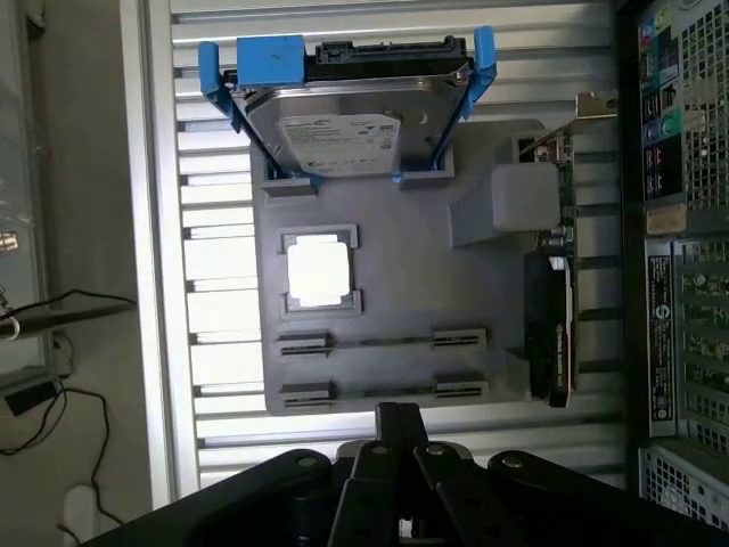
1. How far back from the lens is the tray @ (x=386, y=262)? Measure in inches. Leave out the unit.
12.9
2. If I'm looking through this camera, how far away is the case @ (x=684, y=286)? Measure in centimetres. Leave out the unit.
30.9
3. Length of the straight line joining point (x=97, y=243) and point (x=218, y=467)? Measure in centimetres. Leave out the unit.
102.8
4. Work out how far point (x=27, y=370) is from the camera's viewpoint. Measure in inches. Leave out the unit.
40.9
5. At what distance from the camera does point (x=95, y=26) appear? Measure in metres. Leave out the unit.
1.150
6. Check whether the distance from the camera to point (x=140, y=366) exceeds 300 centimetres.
No
